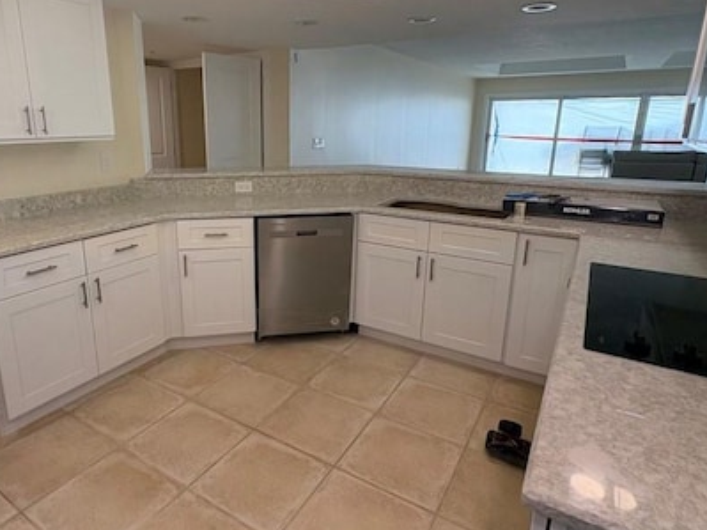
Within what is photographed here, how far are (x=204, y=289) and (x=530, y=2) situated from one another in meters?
2.54

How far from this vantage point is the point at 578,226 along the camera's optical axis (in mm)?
2490

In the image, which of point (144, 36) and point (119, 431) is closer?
point (119, 431)

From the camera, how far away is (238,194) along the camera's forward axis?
3.13 metres

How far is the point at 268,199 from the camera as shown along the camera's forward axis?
3049 millimetres

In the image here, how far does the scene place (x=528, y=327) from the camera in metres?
2.61

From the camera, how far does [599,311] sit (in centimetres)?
139

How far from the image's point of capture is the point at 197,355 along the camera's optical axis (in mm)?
2745

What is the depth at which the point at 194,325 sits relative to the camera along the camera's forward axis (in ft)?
9.03

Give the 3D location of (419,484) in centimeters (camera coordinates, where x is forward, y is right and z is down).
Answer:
(194, 24, 86)

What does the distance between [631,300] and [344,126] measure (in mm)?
4232

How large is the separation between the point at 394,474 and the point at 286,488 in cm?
45

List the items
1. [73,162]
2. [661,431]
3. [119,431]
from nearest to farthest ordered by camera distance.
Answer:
[661,431] → [119,431] → [73,162]

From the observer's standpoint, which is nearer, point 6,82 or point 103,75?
point 6,82

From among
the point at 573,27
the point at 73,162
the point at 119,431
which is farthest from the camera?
the point at 573,27

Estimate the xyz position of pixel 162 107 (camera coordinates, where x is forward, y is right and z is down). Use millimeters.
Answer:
(5075, -2279, -1873)

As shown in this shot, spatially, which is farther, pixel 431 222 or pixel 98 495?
pixel 431 222

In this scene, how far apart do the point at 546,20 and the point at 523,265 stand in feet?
6.42

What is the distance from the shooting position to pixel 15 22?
1.88 m

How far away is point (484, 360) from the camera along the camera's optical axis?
2.80 metres

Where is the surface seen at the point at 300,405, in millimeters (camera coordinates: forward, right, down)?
(2354, -286, 700)

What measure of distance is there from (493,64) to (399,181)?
4.81 meters

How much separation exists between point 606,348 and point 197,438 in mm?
1669
